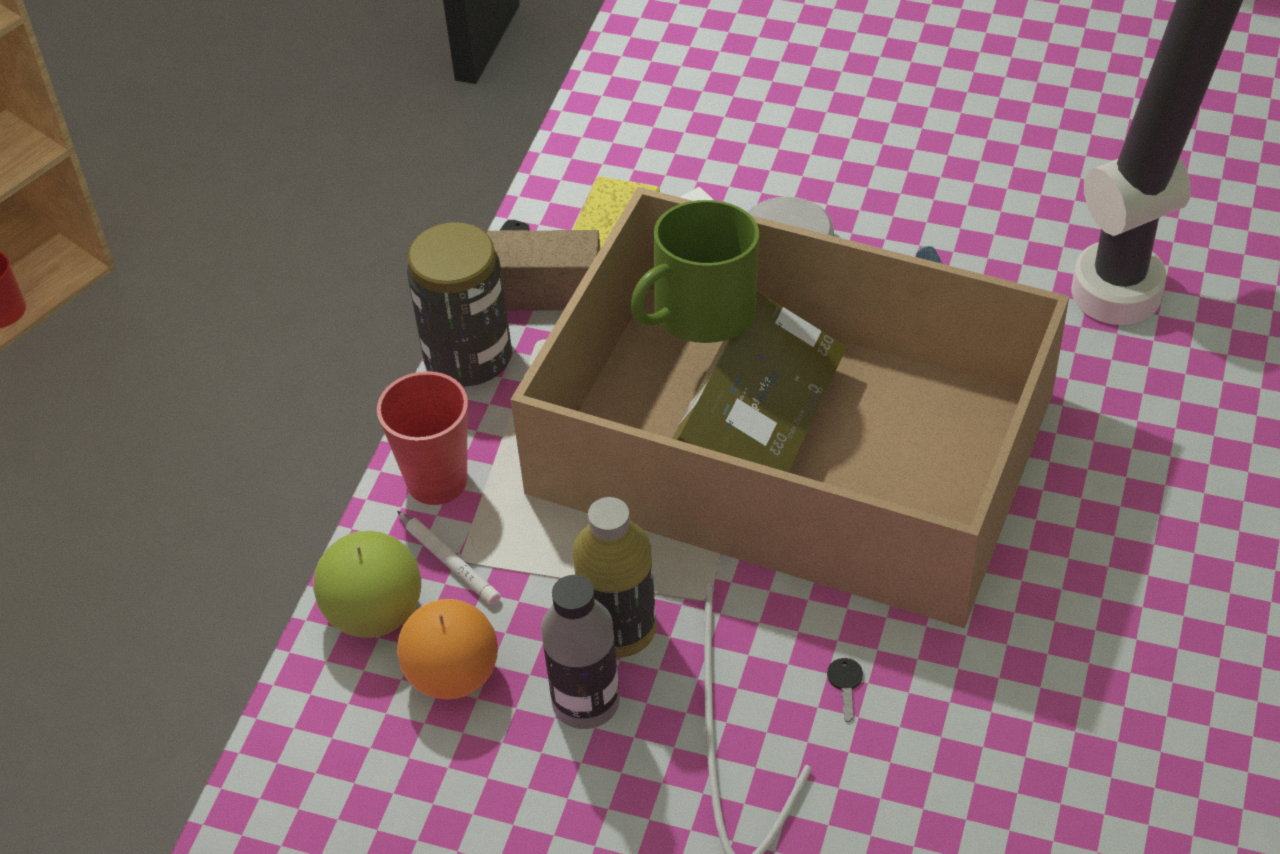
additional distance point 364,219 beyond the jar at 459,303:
1.52 meters
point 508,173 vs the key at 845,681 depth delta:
1.71 meters
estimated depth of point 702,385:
1.66 meters
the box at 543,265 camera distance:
1.76 meters
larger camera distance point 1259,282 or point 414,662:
point 1259,282
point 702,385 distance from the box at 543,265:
0.20 meters
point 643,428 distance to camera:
1.70 meters
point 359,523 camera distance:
1.66 meters
